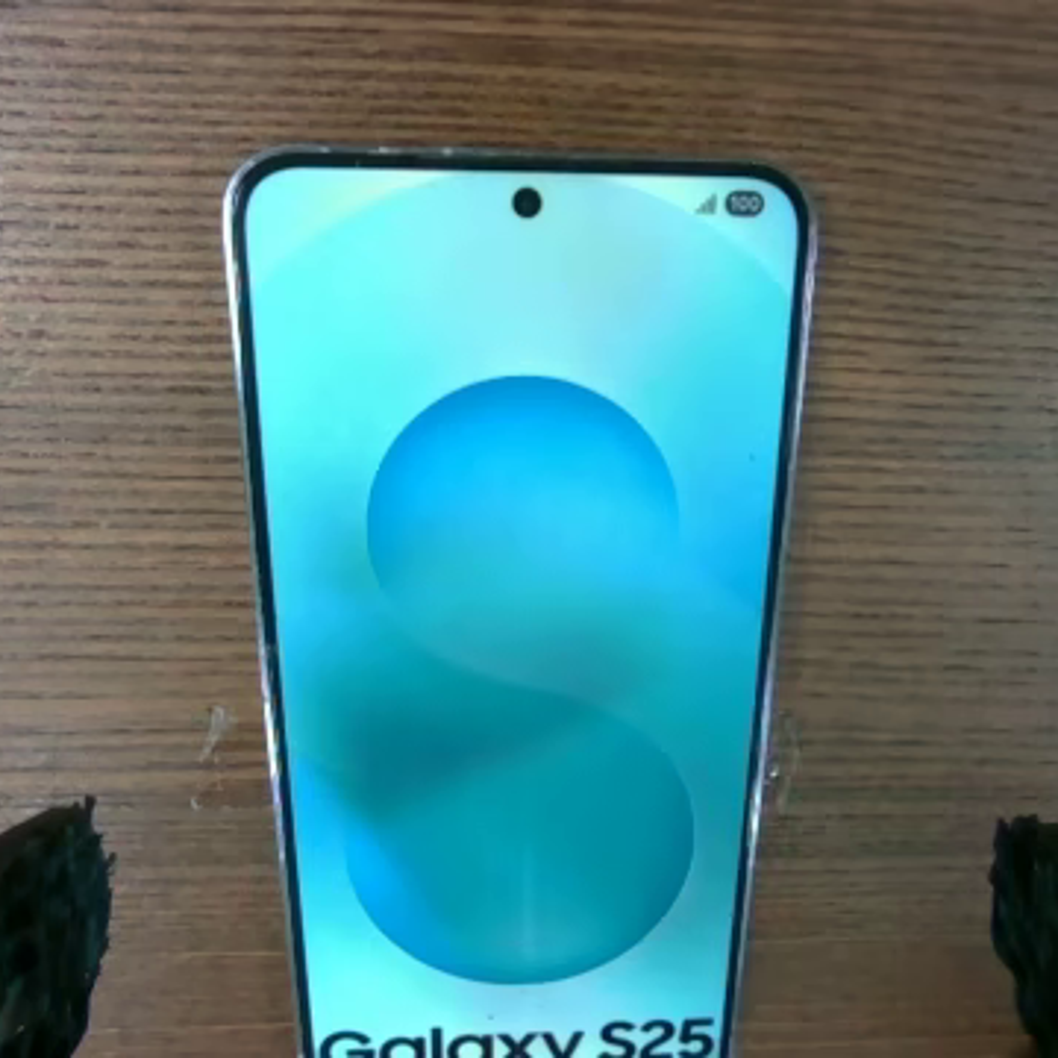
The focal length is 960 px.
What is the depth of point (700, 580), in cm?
13.0
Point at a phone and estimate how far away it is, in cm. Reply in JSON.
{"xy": [524, 318], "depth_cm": 11.7}
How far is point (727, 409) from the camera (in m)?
0.122
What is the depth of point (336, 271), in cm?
11.3
